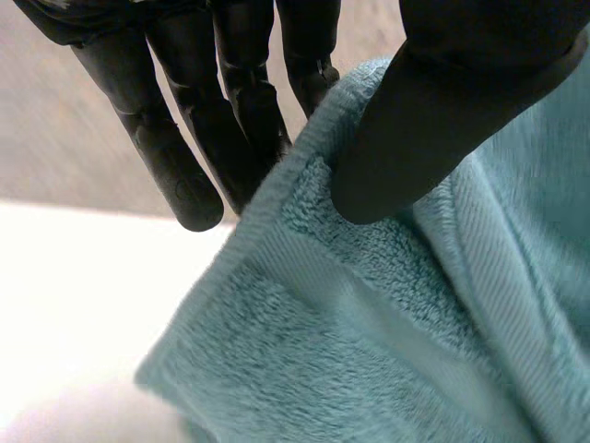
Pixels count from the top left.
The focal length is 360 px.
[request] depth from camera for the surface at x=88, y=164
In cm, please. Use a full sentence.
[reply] The surface at x=88, y=164 lies at roughly 60.4 centimeters from the camera.
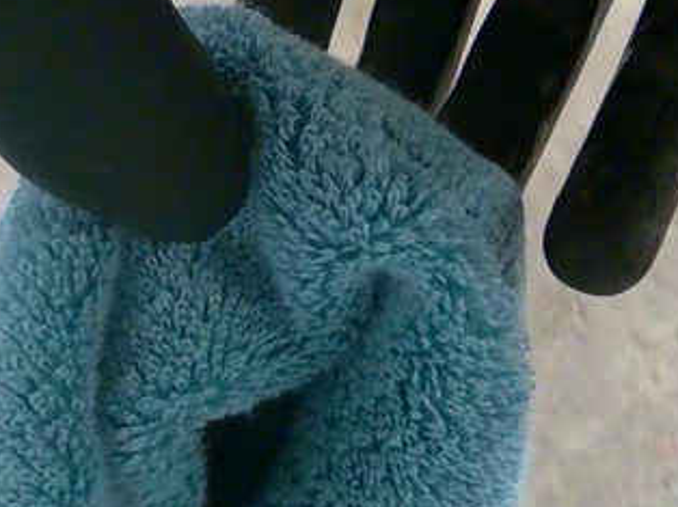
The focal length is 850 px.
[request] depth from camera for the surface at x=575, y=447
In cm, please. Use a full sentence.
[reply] The surface at x=575, y=447 lies at roughly 57.9 centimeters from the camera.
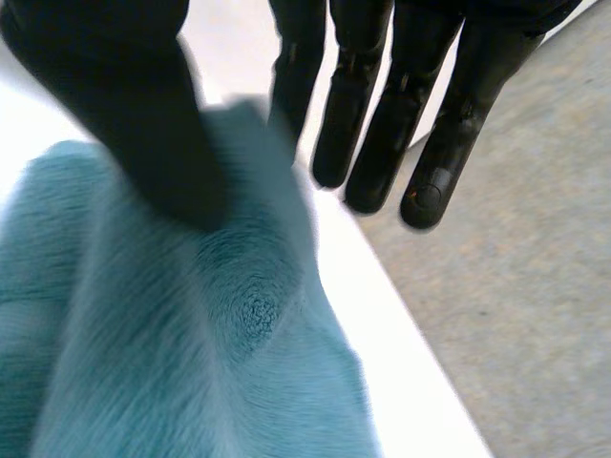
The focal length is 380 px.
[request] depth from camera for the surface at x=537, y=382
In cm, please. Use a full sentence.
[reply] The surface at x=537, y=382 lies at roughly 142.4 centimeters from the camera.
